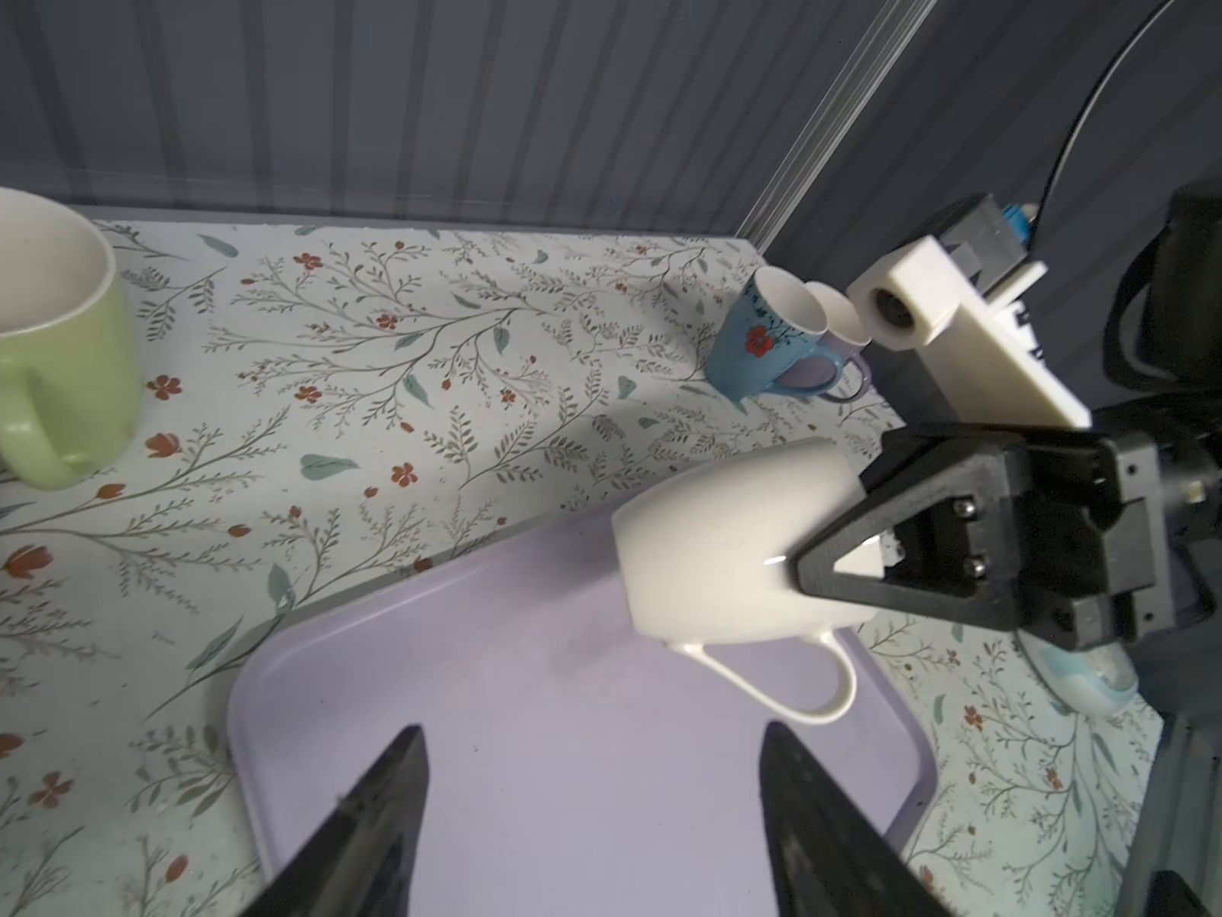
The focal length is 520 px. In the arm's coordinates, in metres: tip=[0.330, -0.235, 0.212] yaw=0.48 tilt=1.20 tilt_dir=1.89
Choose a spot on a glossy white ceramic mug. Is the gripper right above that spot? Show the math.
Glossy white ceramic mug: at (724, 547)
Where the gripper would land: (431, 860)
Error right in the image: about 0.080 m
Error up in the image: about 0.087 m
Image right, in the arm's axes = (cos(yaw), sin(yaw)) = (cos(0.48), sin(0.48)) = (0.887, 0.462)
Image up, in the arm's axes = (-sin(yaw), cos(yaw)) = (-0.462, 0.887)
Move = error right * image right + error up * image up = 0.080 * (0.887, 0.462) + 0.087 * (-0.462, 0.887) = (0.031, 0.114) m
Goal = tip + move = (0.330, -0.235) + (0.031, 0.114) = (0.361, -0.121) m
Length of the move = sqrt(0.031^2 + 0.114^2) = 0.118 m
Lined up (within 0.02 m)? 0.118 >= 0.02, so no
